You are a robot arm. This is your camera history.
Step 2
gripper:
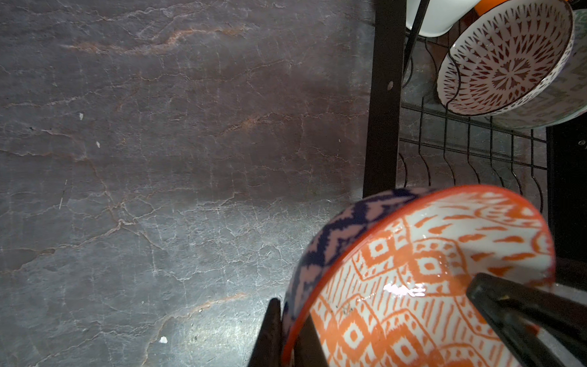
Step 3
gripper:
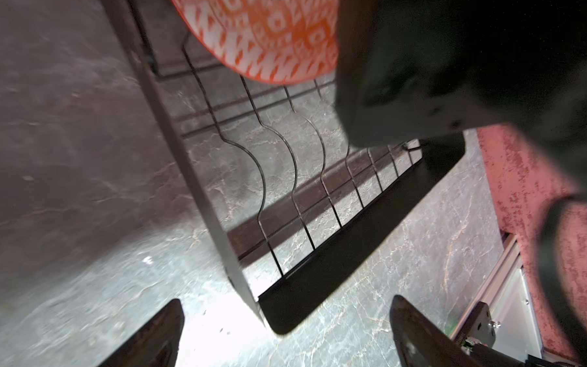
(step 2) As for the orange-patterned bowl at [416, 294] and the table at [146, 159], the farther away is the table.
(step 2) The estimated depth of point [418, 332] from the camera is 5 in.
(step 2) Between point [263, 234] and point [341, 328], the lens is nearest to point [341, 328].
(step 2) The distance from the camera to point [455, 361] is 5 in.
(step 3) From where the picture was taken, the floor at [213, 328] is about 7 in away.
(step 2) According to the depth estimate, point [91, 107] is 8 in from the camera.
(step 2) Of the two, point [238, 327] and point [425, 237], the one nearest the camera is point [425, 237].
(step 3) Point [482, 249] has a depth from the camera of 17 in.
